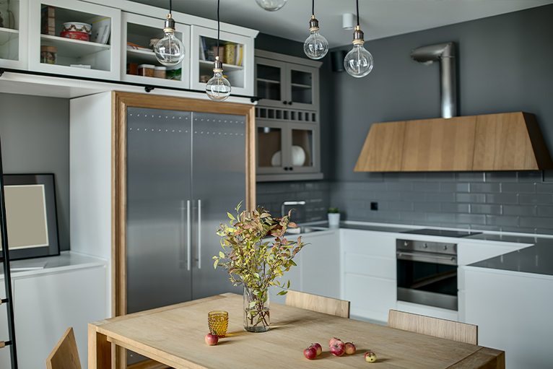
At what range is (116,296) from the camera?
11.1ft

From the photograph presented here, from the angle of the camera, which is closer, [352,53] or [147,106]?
[352,53]

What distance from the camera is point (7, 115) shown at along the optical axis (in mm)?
3484

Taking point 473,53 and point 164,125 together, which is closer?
point 164,125

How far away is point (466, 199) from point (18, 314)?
3891 mm

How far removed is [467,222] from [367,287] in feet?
3.81

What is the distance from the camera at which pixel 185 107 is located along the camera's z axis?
12.3 ft

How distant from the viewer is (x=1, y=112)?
11.3ft

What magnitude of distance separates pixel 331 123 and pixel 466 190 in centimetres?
178

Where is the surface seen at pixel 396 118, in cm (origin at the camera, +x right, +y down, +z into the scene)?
(128, -70, 521)

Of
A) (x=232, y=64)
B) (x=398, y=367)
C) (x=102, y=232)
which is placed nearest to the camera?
(x=398, y=367)

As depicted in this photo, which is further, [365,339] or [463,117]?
[463,117]

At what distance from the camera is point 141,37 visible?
362cm

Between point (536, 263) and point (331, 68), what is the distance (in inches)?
132

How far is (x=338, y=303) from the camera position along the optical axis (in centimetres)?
252

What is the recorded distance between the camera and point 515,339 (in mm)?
2930

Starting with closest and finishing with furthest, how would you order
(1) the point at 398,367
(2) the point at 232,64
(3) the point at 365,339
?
(1) the point at 398,367 < (3) the point at 365,339 < (2) the point at 232,64

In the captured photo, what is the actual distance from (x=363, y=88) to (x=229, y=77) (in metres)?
1.88

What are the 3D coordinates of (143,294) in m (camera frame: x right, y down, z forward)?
(-0.96, 0.79, 3.51)

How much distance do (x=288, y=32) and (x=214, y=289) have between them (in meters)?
2.68

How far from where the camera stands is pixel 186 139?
376 cm

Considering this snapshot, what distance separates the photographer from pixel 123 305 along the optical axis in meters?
3.40

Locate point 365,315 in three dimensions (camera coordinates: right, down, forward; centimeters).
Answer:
(88, 130, 484)
